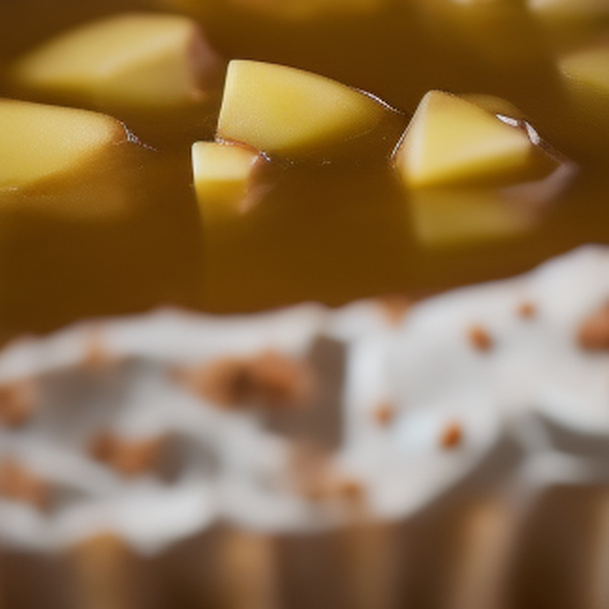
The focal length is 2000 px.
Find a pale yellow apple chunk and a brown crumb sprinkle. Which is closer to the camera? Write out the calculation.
Pale yellow apple chunk: at (124, 62), depth ≈ 24.9 cm
Brown crumb sprinkle: at (252, 380), depth ≈ 18.9 cm
Depths: 18.9 < 24.9
Closer: brown crumb sprinkle
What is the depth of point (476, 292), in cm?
19.4
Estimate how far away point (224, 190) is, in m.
0.216
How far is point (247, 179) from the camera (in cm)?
21.7
